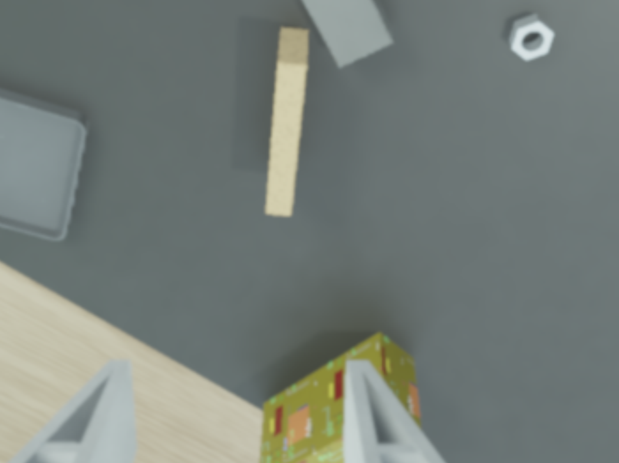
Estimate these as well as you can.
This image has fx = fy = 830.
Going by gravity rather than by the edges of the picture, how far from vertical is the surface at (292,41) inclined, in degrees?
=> 0
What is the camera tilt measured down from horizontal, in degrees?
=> 51
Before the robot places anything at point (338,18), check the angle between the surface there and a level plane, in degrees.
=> 0
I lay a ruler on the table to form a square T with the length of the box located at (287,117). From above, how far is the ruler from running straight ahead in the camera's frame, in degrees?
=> 84
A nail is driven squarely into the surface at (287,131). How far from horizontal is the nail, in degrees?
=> 90
